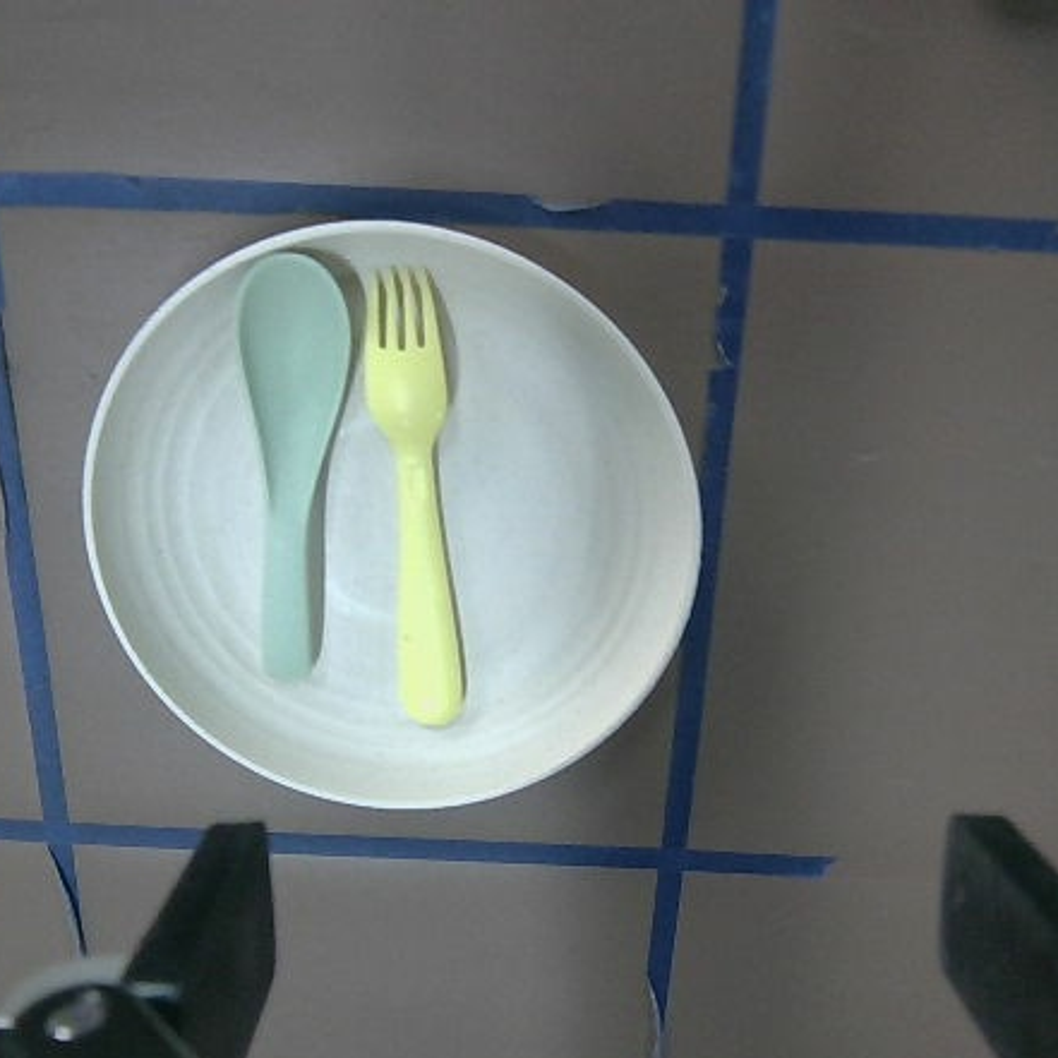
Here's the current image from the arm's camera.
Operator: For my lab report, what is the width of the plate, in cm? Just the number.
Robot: 19.6
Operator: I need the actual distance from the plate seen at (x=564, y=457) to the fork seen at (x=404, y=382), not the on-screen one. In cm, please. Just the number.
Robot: 6.1
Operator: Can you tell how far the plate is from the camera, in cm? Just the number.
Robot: 37.6
